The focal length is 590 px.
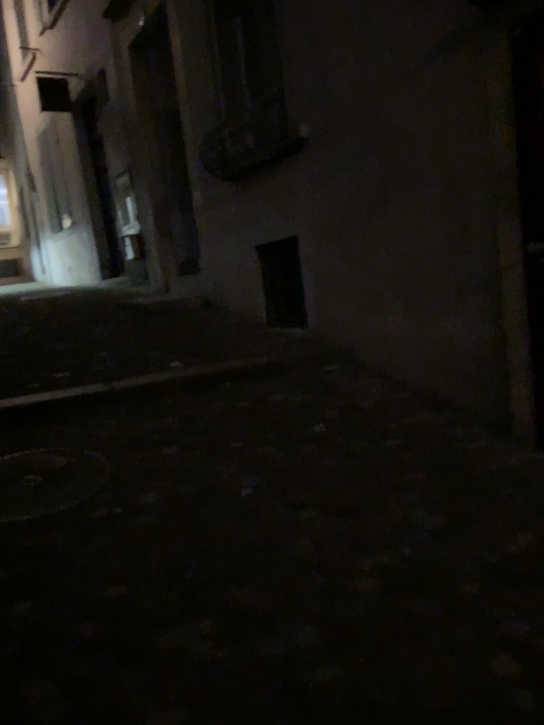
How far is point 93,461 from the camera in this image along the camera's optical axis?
283 centimetres

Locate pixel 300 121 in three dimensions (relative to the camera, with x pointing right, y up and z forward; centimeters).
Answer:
(22, 171, 434)

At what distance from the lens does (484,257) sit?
2982 millimetres

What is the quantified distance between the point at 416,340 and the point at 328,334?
1.04 m

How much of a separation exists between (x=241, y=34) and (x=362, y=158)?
69.9 inches

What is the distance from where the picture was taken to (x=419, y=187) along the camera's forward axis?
3.32 metres

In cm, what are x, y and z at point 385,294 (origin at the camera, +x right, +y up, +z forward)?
(73, 38, 376)

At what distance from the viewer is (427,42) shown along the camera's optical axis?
10.2 feet

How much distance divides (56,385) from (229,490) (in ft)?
5.85

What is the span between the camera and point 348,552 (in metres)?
2.16

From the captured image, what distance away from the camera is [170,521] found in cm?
234

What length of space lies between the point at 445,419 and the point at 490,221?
1080mm

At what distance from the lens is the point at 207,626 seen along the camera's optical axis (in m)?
1.78

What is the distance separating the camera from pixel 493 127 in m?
2.81

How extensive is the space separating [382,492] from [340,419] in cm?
78

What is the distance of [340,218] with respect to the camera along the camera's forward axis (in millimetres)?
4082

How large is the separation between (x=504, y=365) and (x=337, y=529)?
130cm

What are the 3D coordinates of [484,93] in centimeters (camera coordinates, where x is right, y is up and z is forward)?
(102, 125, 282)
